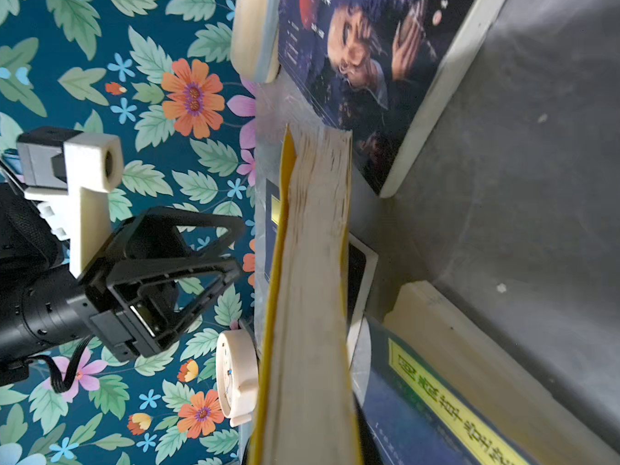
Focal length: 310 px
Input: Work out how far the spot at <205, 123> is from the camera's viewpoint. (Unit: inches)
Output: 19.1 inches
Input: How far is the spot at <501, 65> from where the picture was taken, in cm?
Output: 14.3 centimeters
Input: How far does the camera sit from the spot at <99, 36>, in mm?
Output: 403 millimeters
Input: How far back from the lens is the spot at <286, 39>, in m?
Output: 0.298 meters
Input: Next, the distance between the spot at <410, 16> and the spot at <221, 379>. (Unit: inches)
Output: 22.7 inches
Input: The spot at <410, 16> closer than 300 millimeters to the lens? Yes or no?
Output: Yes
